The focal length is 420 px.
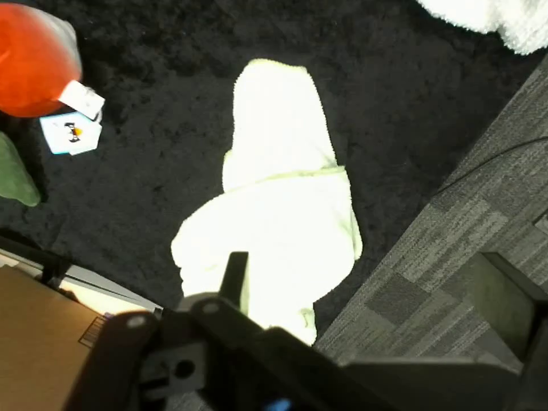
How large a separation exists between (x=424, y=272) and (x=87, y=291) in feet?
3.390

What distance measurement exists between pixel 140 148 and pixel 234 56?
117 mm

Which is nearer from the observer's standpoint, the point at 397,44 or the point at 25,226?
the point at 397,44

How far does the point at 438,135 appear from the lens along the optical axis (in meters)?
0.341

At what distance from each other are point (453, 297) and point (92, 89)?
1349 mm

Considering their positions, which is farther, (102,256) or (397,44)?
(102,256)

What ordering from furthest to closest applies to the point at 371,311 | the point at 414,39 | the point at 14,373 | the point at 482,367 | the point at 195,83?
the point at 371,311
the point at 14,373
the point at 195,83
the point at 414,39
the point at 482,367

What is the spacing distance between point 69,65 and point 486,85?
314 millimetres

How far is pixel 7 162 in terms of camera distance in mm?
359

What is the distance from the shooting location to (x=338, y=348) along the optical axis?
1532mm

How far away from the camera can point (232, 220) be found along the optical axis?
1.076 feet

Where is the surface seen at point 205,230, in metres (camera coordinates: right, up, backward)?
(-0.054, -0.020, -0.333)

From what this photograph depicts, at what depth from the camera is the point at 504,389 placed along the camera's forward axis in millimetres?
85

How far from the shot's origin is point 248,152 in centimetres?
33.8

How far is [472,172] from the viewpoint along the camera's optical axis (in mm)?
1219

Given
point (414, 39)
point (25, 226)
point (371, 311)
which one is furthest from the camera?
point (371, 311)

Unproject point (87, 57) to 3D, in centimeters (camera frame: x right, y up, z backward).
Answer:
(-15.1, 12.0, -34.4)

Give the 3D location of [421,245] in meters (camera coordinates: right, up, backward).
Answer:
(0.474, -0.127, -1.331)

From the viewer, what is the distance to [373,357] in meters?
1.530

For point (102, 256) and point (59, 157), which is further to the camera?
point (102, 256)

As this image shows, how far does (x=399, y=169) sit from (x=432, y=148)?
0.032 metres

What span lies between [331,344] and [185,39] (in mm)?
1387

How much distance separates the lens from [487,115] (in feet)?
1.085
